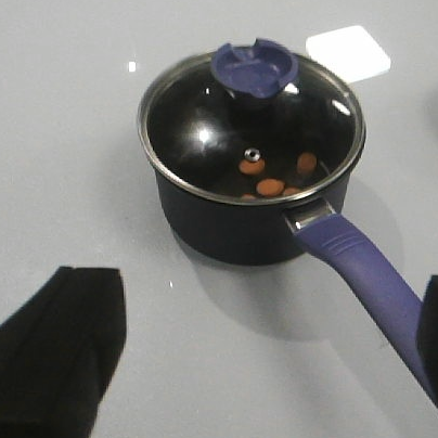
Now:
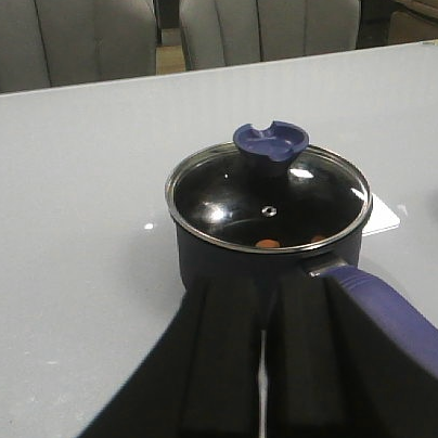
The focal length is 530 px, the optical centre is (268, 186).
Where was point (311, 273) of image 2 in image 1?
[297, 224]
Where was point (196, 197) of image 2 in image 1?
[172, 131]
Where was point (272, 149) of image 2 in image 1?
[255, 77]
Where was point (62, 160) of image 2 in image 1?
[22, 53]
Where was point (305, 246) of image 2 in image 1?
[291, 197]
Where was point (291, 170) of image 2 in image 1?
[277, 97]
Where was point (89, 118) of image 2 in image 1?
out of view
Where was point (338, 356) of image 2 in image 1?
on the gripper
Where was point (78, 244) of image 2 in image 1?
[50, 163]
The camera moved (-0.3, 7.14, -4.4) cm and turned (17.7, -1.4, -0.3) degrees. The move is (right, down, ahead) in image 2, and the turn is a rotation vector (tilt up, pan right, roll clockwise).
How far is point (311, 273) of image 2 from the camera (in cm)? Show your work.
In image 1: (297, 224)
Lens distortion: small
With the camera's turn undone = (297, 224) rotated by (-17.7, 1.4, 0.3) degrees = (312, 398)
Disparity in y = 398 - 273 = 125 px
Pixels from centre = 398 - 186 = 212 px
Depth = (focal length · move down - pixels from centre · move ahead) / disparity = (530 · 7.14 - 212 · (-4.4)) / 125 = (3784.2 - (-932.8)) / 125 = 4717 / 125 = 37.7 cm
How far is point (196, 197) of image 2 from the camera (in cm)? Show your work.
In image 1: (172, 131)
Lens distortion: small
With the camera's turn undone = (172, 131) rotated by (-17.7, 1.4, 0.3) degrees = (184, 296)
Disparity in y = 296 - 197 = 99 px
Pixels from centre = 296 - 186 = 110 px
Depth = (focal length · move down - pixels from centre · move ahead) / disparity = (530 · 7.14 - 110 · (-4.4)) / 99 = (3784.2 - (-484)) / 99 = 4268.2 / 99 = 43.1 cm
